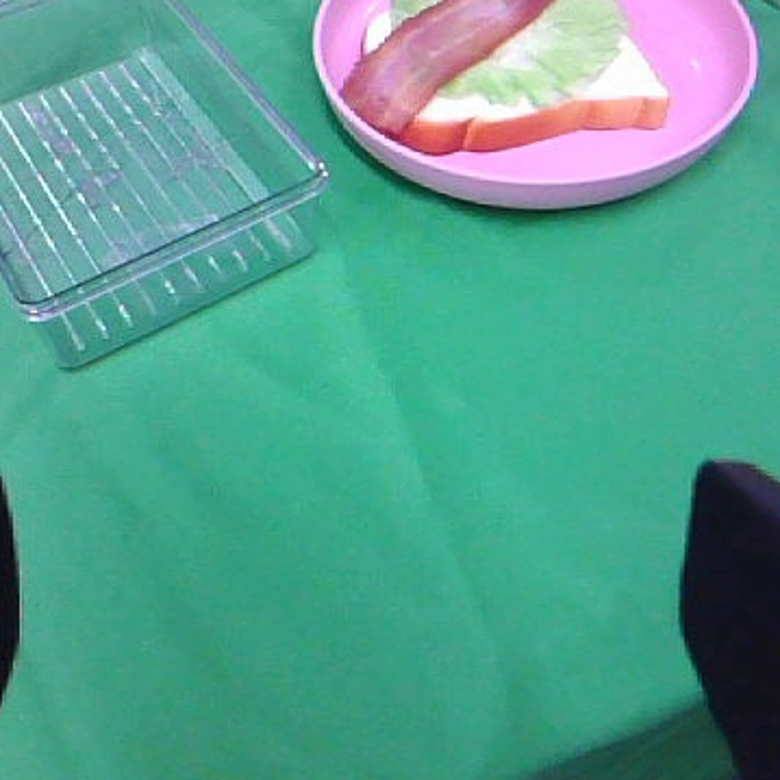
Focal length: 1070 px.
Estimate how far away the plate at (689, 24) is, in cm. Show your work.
Actual size ≈ 20.7 cm
Edge pixels: (316, 57), (757, 57)
Size in the image = 757 − 316 = 441 px
Depth = focal length × actual size ÷ size in the image = 1070 × 20.7 ÷ 441 = 50.2 cm
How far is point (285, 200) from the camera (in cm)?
43.2
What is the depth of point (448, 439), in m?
0.41
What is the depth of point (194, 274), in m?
0.44
